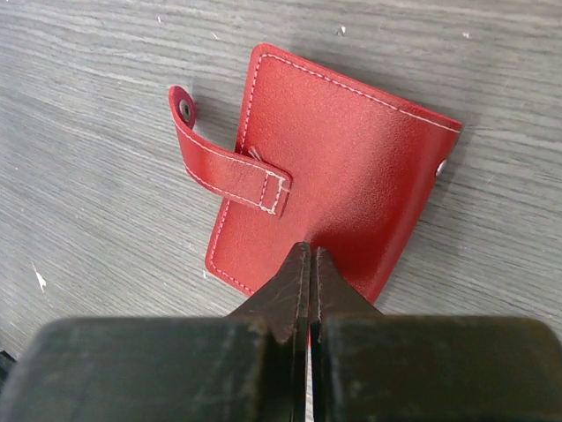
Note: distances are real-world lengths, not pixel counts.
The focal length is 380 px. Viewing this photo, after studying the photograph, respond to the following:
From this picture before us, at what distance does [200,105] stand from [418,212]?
114mm

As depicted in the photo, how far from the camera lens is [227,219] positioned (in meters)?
0.165

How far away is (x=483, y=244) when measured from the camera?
0.424ft

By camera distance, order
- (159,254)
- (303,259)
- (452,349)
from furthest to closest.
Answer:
(159,254), (303,259), (452,349)

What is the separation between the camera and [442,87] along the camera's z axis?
0.127m

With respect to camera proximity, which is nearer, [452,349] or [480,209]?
[452,349]

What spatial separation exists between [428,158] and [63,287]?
0.271 meters

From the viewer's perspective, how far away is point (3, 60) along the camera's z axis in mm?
264

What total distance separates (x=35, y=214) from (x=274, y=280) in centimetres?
24.8

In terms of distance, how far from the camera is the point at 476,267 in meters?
0.132

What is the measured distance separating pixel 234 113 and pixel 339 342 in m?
0.154

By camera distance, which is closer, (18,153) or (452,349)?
(452,349)

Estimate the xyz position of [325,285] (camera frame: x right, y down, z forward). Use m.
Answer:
(0.012, 0.019, 0.098)

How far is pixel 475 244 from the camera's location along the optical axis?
0.131 m

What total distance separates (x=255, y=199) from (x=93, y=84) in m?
0.136

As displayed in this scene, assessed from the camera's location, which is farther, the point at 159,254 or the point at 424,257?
the point at 159,254

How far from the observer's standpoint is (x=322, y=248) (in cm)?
13.8

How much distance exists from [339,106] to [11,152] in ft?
0.848

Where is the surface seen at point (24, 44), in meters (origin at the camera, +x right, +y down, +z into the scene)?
(-0.156, -0.102, 0.249)

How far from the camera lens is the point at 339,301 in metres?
0.088

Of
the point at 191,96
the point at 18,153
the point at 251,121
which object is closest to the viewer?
the point at 251,121

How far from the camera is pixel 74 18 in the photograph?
0.220 meters

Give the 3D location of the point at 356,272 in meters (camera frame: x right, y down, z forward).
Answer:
(0.028, 0.023, 0.139)
